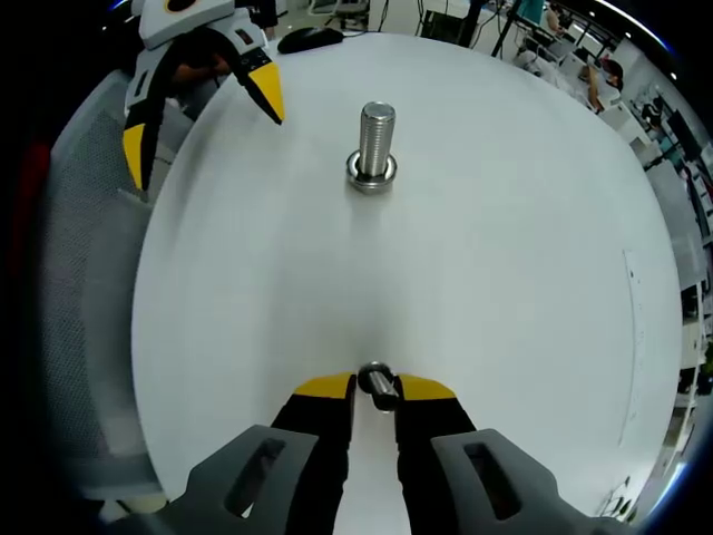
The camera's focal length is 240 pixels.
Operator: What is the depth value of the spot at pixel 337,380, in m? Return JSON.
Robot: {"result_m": 0.095}
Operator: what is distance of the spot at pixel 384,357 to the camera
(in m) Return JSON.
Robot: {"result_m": 0.139}
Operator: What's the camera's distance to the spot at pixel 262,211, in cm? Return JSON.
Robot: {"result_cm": 16.2}
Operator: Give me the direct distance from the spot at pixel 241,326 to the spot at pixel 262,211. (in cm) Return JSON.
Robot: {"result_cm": 8.5}
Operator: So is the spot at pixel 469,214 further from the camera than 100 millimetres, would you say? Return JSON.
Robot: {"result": true}
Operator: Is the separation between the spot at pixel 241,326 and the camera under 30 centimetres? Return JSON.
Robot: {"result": true}
